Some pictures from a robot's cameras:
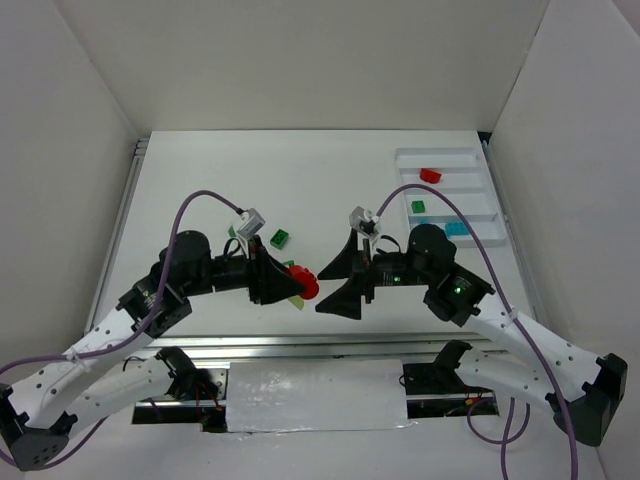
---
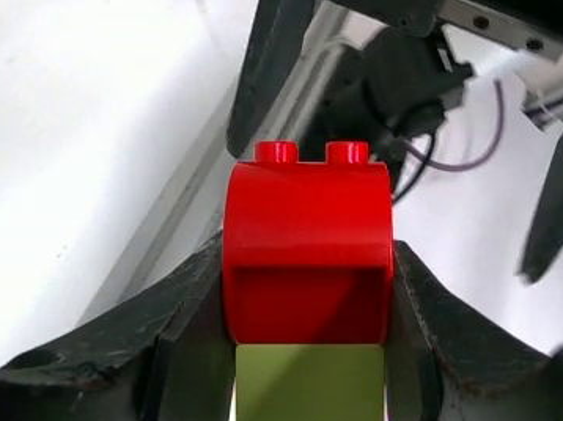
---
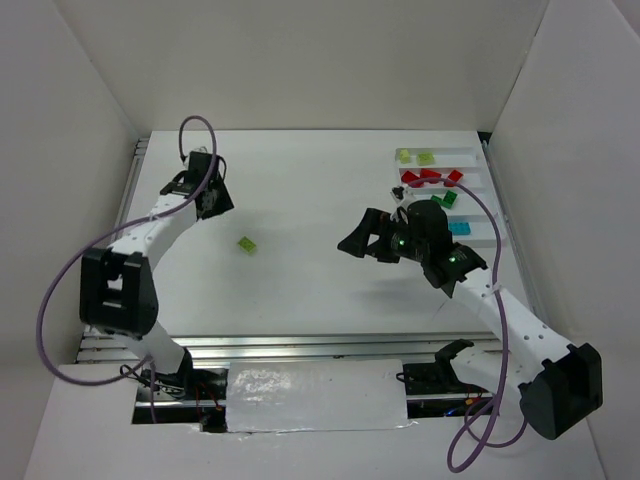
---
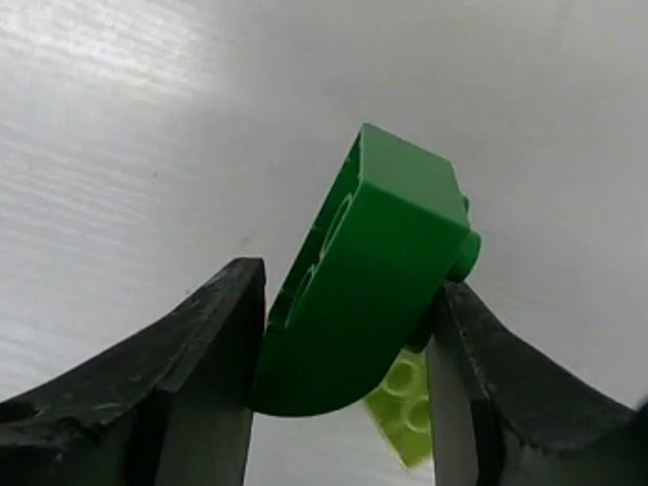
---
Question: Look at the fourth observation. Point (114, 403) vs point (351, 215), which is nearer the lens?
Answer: It looks like point (114, 403) is nearer.

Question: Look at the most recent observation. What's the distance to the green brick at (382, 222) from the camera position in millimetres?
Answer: The green brick at (382, 222) sits about 118 mm away.

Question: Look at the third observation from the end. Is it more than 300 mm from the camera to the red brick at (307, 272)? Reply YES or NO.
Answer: NO

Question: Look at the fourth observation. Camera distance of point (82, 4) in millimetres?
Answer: The depth is 241 mm.

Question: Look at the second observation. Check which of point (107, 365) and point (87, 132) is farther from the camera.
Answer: Probably point (87, 132).

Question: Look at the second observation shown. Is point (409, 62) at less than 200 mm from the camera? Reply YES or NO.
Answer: NO

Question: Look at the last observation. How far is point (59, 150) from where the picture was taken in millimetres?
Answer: Its depth is about 251 mm.

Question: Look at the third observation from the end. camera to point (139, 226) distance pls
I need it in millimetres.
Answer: The depth is 448 mm.

